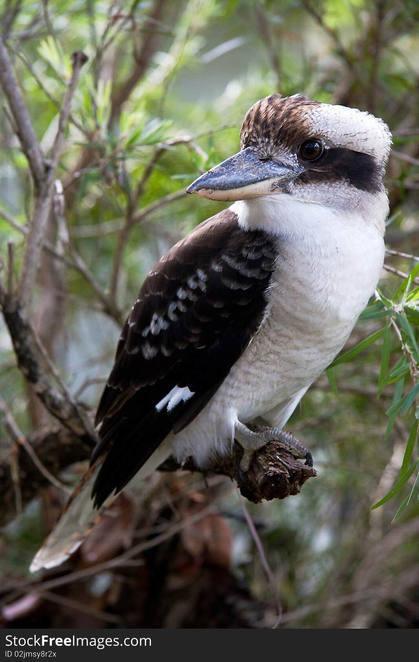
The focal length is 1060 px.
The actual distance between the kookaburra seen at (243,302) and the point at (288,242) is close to 1.9 in.
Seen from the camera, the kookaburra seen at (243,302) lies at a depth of 27.1 in.
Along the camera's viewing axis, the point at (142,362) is 29.3 in out.
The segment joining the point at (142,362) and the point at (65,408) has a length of 2.7 in.
